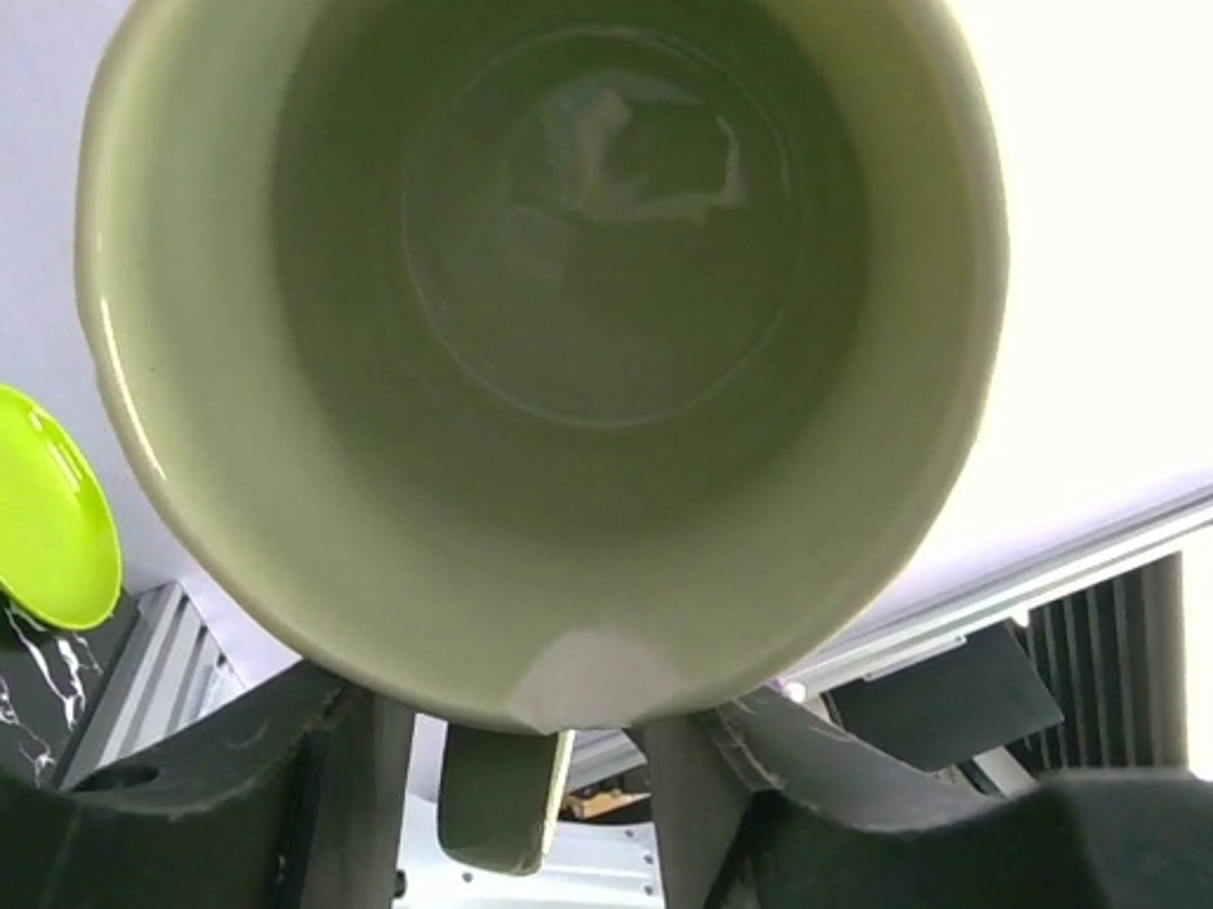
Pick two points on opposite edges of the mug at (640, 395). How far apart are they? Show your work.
Physical size ≈ 8.5 cm
Opposite edges: (104, 395), (983, 395)
Size in pixels = 983 - 104 = 879 px
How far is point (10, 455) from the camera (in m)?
0.53
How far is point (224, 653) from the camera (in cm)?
74.1
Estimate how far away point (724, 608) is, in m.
0.10
